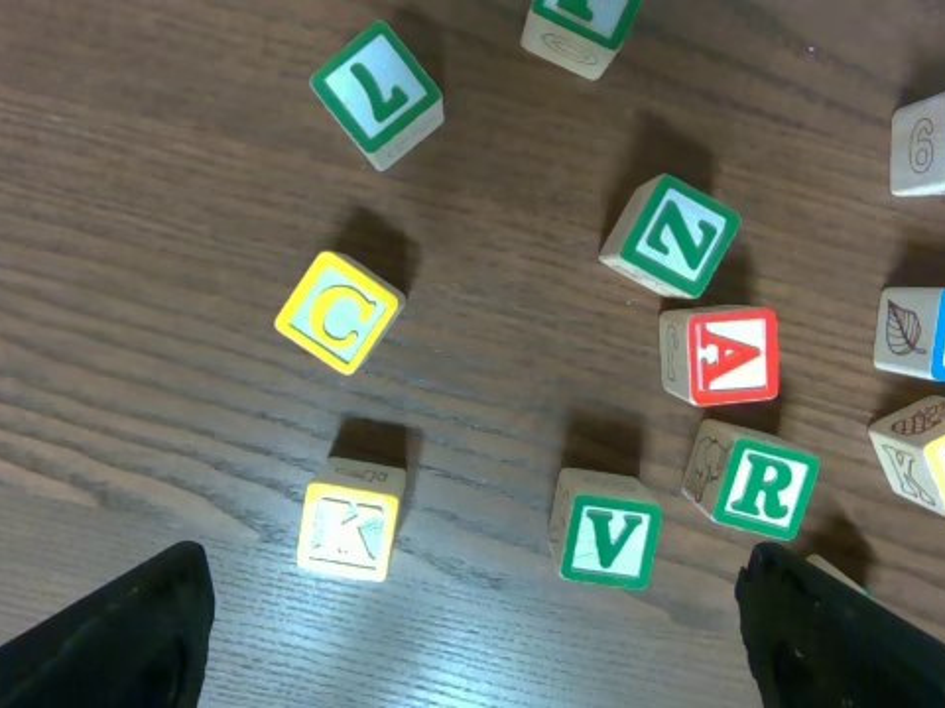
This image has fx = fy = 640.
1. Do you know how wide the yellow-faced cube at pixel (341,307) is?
0.029m
